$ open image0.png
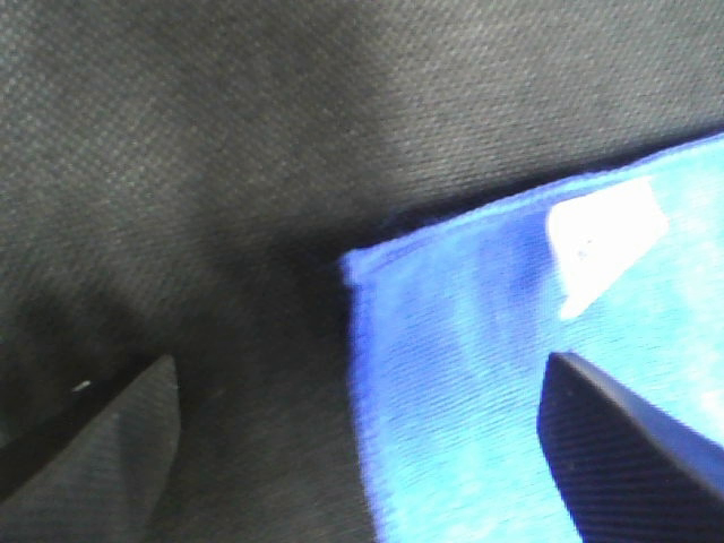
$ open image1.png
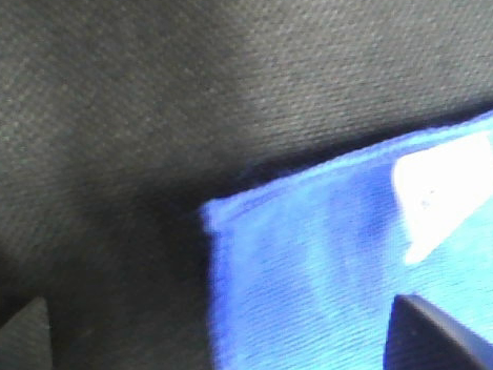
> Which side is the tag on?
right
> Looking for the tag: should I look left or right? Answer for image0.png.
right
